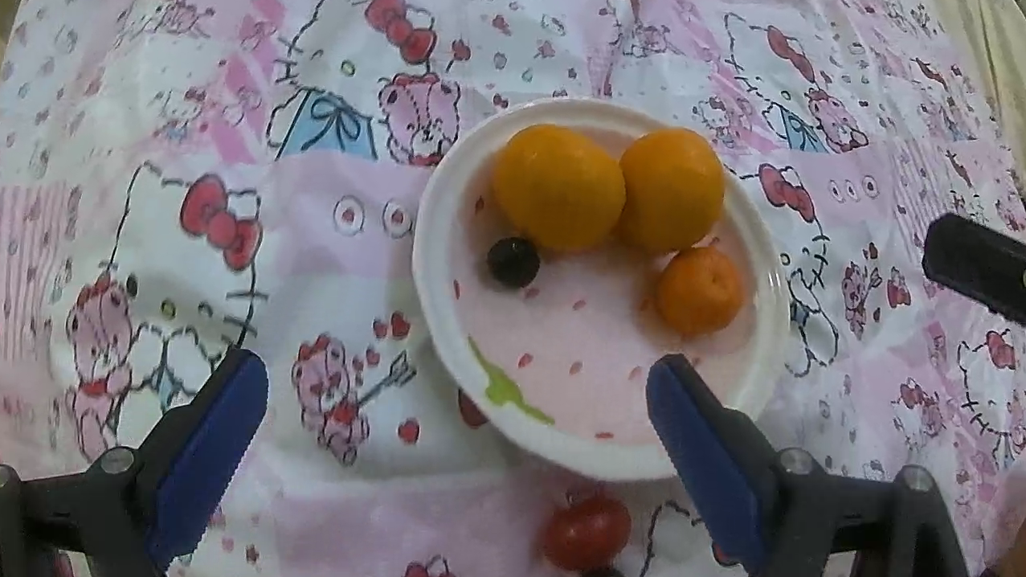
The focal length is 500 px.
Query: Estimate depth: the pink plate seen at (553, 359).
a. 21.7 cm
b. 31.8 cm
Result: a
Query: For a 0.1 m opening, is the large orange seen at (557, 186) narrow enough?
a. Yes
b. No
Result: a
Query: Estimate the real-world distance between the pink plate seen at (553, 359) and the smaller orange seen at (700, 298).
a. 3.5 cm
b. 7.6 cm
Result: b
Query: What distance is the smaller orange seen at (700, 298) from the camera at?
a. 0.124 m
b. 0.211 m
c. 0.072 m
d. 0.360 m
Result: b
